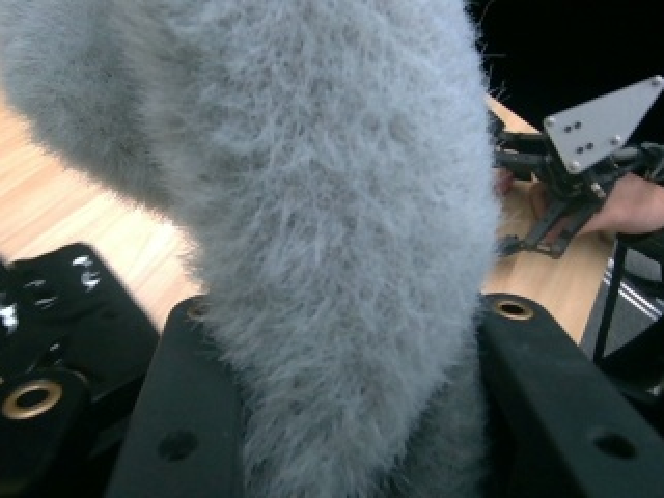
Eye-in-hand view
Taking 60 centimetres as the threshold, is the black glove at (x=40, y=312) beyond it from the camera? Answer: Nope
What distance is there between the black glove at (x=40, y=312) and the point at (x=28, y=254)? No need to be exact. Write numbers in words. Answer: Six centimetres
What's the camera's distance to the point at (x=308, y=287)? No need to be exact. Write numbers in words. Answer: Six centimetres
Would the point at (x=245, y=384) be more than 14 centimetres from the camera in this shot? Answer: Nope
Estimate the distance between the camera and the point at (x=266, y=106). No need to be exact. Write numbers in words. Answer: Six centimetres
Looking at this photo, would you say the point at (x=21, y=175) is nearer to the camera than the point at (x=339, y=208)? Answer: Nope
